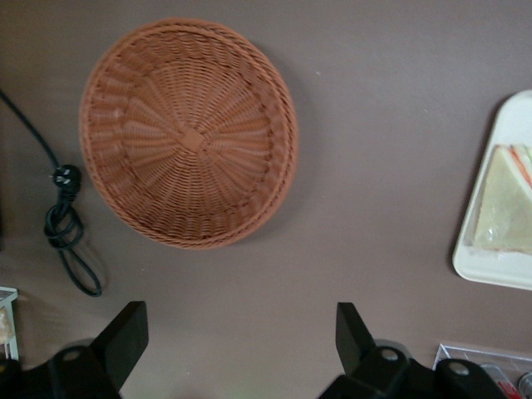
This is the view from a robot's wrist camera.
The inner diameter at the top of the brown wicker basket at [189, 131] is 27.3 cm.
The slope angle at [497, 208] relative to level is 0°.
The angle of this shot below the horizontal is 74°.
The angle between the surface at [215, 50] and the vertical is 30°.
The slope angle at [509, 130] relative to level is 4°.
